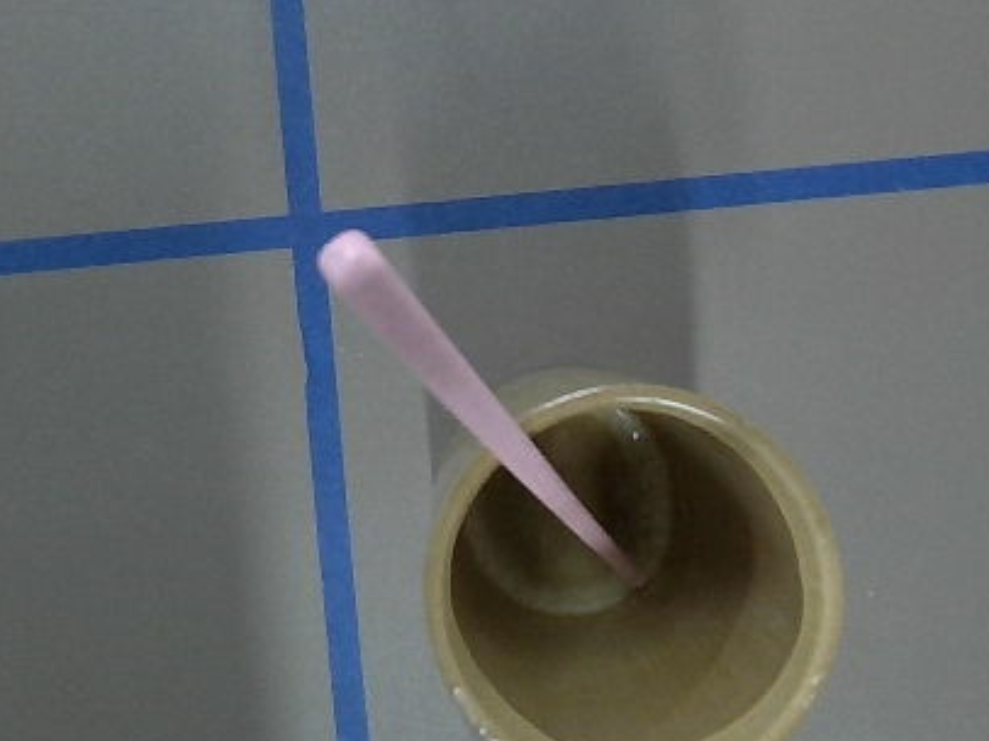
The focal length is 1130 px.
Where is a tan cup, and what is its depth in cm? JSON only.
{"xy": [617, 693], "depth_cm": 26.5}
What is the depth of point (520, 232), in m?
0.34
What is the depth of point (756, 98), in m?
0.34
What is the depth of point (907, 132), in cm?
34.0
